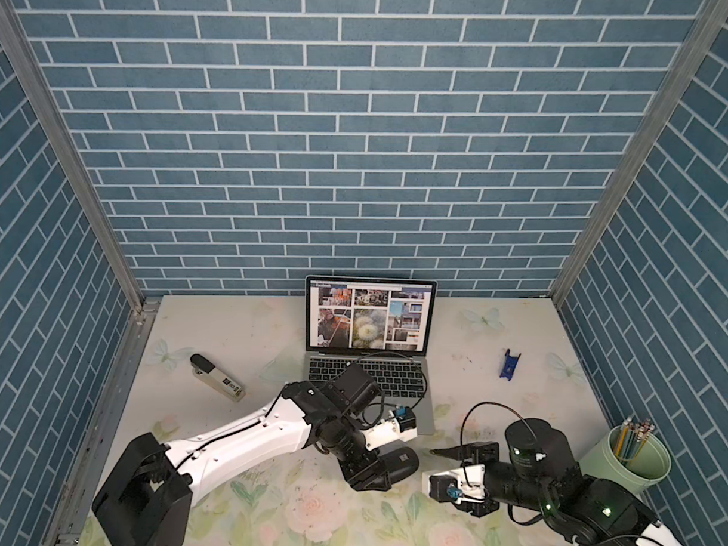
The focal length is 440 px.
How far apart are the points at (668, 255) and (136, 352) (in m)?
1.217
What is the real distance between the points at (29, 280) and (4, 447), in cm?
30.1
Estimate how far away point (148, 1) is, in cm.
74.1
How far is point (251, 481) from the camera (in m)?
0.902
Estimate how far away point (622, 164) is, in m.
0.952
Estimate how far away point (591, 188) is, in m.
1.011
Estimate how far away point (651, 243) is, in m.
0.902
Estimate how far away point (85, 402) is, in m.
1.020
